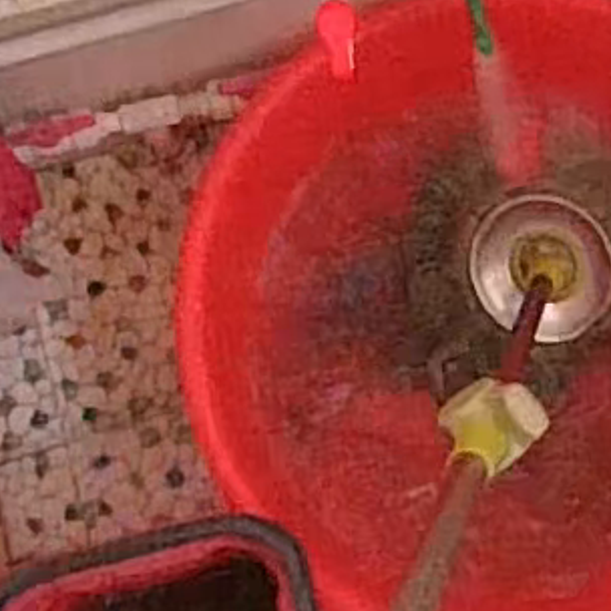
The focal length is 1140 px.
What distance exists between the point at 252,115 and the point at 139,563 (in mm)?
416

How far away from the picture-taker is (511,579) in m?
1.17

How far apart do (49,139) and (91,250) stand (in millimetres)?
159

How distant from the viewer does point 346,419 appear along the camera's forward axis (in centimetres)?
121.0

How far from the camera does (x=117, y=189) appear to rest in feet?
4.09

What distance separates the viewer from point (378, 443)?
121.0 centimetres

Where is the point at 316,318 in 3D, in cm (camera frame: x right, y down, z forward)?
(1.2, 1.3, 120.6)

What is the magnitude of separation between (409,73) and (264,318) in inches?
11.79

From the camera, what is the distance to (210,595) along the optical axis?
3.544 feet

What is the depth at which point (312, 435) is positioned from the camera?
1.20 metres

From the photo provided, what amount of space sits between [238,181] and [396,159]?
20.8 cm

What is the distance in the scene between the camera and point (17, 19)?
0.93 m

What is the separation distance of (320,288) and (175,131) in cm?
22.8

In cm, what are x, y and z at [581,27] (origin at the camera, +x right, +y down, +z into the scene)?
(28.5, -28.7, 114.5)

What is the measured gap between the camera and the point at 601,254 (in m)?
1.18

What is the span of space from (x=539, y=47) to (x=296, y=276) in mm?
348

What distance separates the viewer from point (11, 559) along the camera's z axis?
1177 mm

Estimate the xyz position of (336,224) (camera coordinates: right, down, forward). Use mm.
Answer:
(33, -86, 1204)
